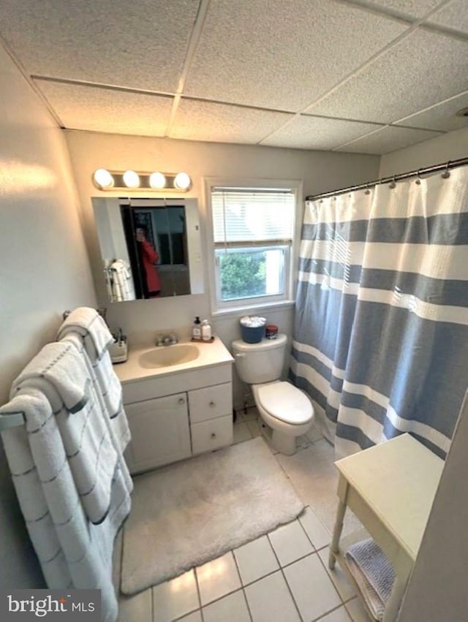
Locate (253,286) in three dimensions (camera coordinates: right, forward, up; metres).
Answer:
(0.16, 2.02, 0.21)

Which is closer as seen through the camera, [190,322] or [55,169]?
[55,169]

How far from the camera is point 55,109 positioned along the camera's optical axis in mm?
1085

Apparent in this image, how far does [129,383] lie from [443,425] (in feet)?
5.23

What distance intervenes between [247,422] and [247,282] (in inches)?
47.0

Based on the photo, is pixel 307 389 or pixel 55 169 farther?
pixel 307 389

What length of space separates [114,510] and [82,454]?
1.60 feet

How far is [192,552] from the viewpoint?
125 cm

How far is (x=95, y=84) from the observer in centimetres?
91

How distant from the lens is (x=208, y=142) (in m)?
1.57

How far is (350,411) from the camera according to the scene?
5.18 ft

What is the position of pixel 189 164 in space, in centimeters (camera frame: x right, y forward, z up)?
(-29, 157, 94)

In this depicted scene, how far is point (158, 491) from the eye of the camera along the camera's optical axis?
5.05 feet

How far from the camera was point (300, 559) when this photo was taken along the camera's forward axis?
1.22 meters

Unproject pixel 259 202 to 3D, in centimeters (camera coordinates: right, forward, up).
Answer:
(19, 183, 81)

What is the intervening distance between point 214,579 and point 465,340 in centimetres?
157

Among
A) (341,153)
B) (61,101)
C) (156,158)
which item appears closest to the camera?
(61,101)

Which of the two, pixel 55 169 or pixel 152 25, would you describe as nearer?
pixel 152 25

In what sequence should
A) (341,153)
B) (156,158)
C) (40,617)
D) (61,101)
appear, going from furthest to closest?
(341,153), (156,158), (61,101), (40,617)

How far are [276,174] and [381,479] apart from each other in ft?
6.13

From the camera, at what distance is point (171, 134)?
1415mm

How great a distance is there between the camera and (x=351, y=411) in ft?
5.17

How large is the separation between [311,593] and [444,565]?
0.96m
